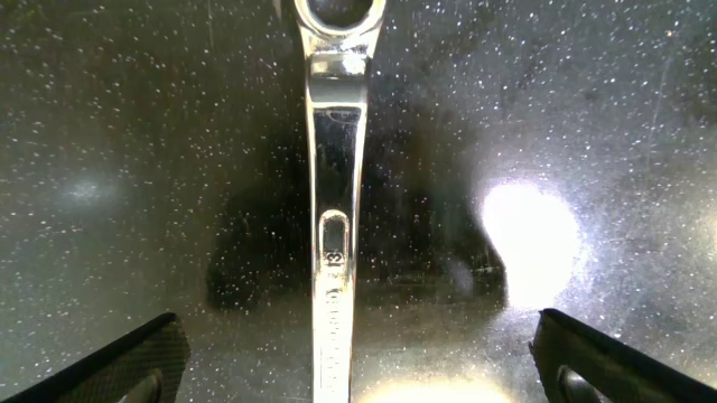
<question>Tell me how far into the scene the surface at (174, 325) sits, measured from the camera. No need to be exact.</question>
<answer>9 cm</answer>
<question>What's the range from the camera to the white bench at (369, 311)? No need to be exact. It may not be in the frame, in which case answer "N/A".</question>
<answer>N/A</answer>
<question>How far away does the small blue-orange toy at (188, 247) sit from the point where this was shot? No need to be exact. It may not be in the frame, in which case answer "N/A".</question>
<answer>N/A</answer>
